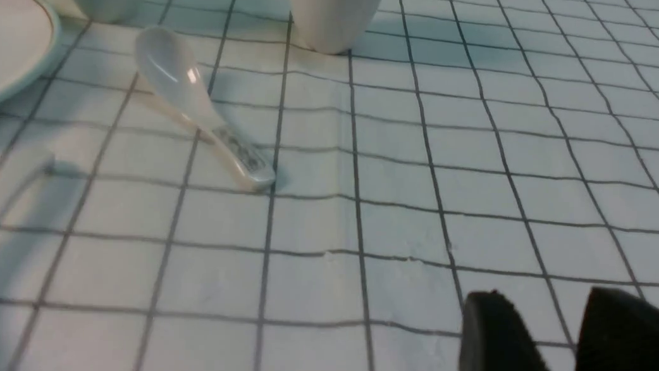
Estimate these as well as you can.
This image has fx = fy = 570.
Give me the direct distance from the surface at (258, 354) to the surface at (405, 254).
Around 0.095 meters.
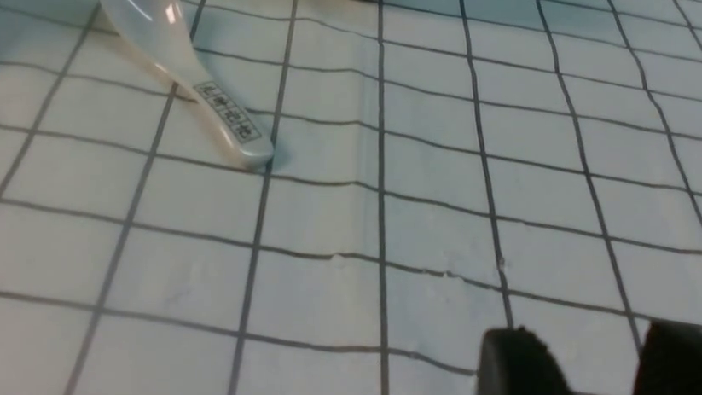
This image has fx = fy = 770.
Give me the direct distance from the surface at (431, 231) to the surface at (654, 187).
Around 0.123 meters.
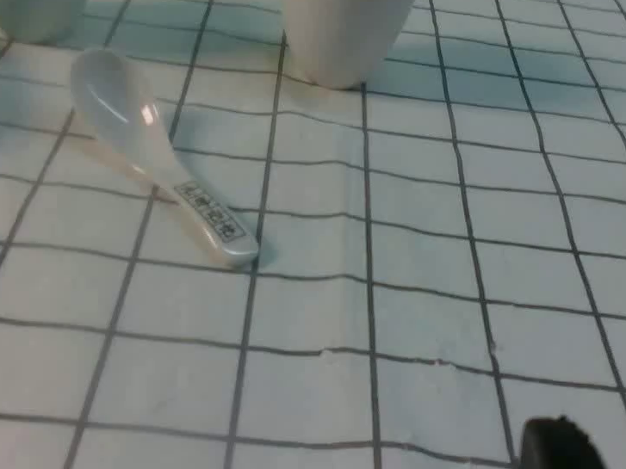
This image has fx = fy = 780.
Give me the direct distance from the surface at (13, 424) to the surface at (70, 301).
Around 0.056 meters.
